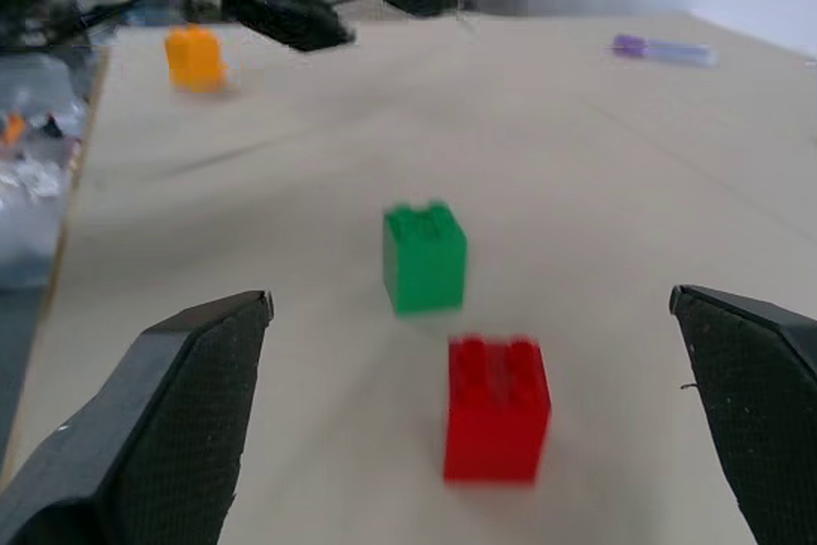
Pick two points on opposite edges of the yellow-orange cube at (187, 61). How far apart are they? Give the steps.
True size ≈ 4.2 cm
Endpoints: (168, 64), (222, 56)
Apparent size = sqrt((222 - 168)^2 + (64 - 56)^2) = 55 px
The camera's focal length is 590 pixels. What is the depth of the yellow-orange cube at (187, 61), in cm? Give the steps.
Depth = focal length * true size / apparent size = 590 * 4.2 / 55 = 45.1 cm
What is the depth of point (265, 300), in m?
0.098
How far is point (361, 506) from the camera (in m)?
0.184
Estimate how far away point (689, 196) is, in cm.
37.8
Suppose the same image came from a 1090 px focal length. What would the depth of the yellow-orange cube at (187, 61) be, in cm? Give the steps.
Depth = focal length * true size / apparent size = 1090 * 4.2 / 55 = 83.2 cm
